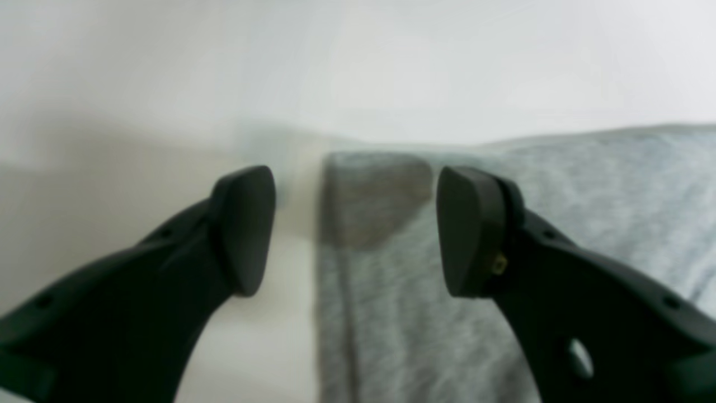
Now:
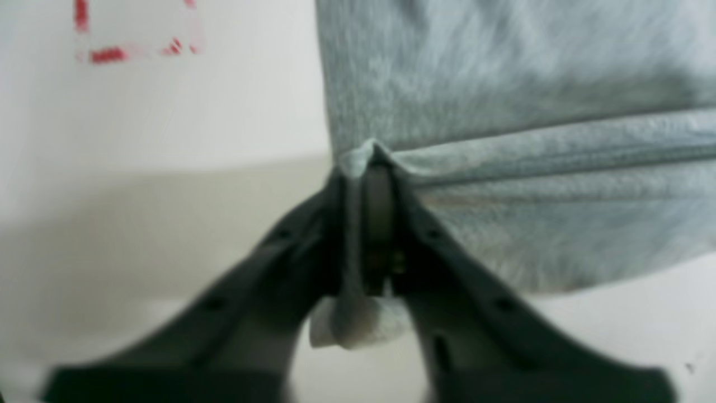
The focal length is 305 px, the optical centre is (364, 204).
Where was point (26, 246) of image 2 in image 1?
out of view
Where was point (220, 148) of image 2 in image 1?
[234, 145]
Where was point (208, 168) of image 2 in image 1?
[201, 170]
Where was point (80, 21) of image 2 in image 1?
out of view
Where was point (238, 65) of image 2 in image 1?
[307, 25]
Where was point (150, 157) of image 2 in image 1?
[97, 116]
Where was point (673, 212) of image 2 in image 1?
out of view
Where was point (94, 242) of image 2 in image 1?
out of view
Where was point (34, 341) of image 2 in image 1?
out of view
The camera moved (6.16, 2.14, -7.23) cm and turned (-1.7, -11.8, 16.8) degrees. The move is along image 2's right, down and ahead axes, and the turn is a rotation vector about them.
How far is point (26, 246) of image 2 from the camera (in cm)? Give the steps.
In image 1: out of view, so can't triangulate
Depth by eye ≈ 19.9 cm
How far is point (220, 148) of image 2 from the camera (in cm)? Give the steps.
In image 1: (234, 145)
Lens distortion: small
Without the rotation = (234, 145) rotated by (1.7, 11.8, -16.8) degrees = (290, 169)
Parallax in x = 290 - 220 = 70 px
Pixels from centre = 290 - 364 = -74 px
Depth = (focal length * move right - pixels from centre * move ahead) / parallax = (305 * 6.16 - (-74) * (-7.23)) / 70 = (1878.8 - 535.02) / 70 = 1343.78 / 70 = 19.2 cm
